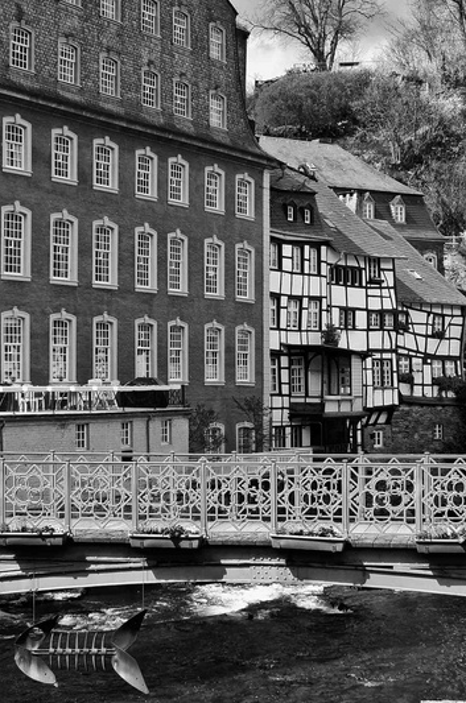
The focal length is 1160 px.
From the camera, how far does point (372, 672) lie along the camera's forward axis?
81.6 feet

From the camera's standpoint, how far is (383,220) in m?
63.9

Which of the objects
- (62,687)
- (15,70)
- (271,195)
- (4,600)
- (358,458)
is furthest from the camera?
(271,195)

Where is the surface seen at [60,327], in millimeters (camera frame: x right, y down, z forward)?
(-5600, -776, 37539)

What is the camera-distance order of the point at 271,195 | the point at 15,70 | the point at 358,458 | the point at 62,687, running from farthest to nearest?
the point at 271,195, the point at 15,70, the point at 62,687, the point at 358,458

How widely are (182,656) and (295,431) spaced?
87.1 feet

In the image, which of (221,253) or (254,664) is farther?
(221,253)

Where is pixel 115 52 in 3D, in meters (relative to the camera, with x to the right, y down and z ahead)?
(-4.18, -10.66, 40.97)

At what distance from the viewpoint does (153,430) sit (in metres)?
38.4

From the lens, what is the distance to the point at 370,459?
1691 centimetres

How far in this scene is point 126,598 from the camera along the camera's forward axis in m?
31.6

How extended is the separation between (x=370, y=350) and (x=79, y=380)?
2136 cm

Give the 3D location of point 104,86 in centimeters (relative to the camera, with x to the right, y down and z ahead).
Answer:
(-449, -931, 4044)

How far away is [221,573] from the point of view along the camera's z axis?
57.4 ft

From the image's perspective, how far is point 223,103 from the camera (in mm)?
46737

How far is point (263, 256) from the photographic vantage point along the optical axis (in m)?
48.2

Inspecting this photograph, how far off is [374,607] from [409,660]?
216 inches

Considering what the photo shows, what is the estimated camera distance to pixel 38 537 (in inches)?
684

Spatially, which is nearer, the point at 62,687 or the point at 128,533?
the point at 128,533

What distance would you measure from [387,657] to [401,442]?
29943mm

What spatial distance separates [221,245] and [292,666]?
76.6 feet

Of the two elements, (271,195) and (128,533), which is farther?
(271,195)

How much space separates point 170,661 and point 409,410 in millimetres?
33805
